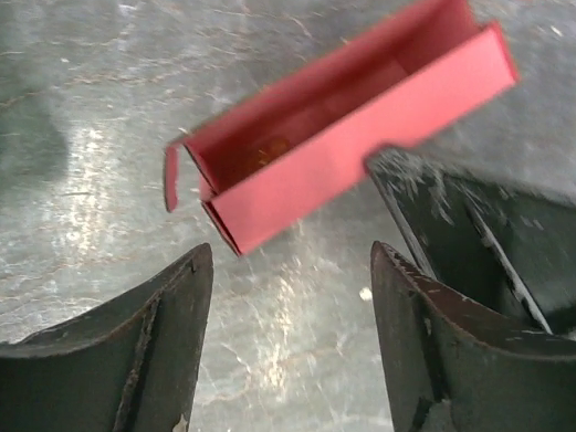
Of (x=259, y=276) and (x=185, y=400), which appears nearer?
(x=185, y=400)

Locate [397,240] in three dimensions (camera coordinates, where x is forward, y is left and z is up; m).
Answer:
(0.249, -0.063, -0.014)

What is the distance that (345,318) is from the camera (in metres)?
0.251

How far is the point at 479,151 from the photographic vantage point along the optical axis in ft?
0.816

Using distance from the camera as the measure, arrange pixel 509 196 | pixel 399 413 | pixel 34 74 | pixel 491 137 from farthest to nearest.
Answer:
pixel 491 137 → pixel 34 74 → pixel 509 196 → pixel 399 413

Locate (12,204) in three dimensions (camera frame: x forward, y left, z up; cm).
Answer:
(21.4, 13.5, 0.6)

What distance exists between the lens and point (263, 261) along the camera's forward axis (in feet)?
0.782

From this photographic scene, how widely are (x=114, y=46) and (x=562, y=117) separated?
0.255 m

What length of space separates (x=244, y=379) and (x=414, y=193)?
6.17 inches

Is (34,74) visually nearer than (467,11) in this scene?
No

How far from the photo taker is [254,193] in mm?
152

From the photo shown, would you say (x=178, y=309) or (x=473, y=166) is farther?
(x=473, y=166)

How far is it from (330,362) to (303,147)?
0.151 meters

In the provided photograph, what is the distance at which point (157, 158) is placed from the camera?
8.71 inches

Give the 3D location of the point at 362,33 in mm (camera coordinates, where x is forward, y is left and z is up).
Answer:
(228, -40, 98)

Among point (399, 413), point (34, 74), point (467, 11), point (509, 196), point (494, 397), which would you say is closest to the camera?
point (494, 397)

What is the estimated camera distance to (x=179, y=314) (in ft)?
0.370

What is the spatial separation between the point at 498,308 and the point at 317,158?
0.249ft

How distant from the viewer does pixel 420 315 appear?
97 millimetres

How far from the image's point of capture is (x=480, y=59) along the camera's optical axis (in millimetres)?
155

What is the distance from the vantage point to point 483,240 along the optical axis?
0.136m

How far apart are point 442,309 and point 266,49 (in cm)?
17.5

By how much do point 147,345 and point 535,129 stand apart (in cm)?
25.3
